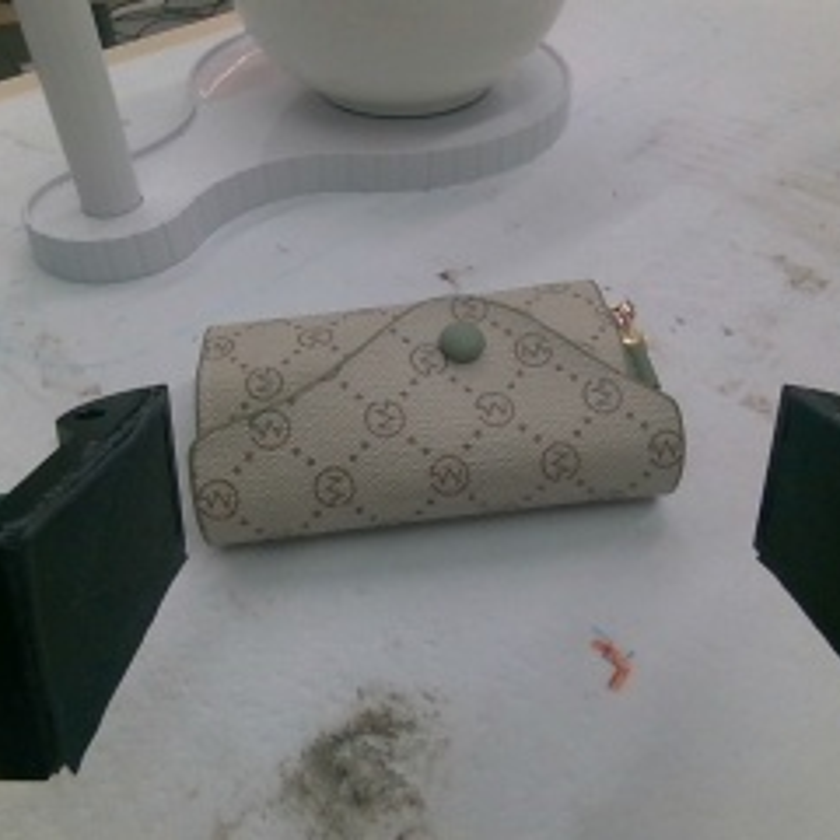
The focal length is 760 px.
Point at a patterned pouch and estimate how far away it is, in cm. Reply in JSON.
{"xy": [428, 411], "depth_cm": 16.3}
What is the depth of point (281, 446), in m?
0.158
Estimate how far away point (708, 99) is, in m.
0.360
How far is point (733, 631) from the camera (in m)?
0.156
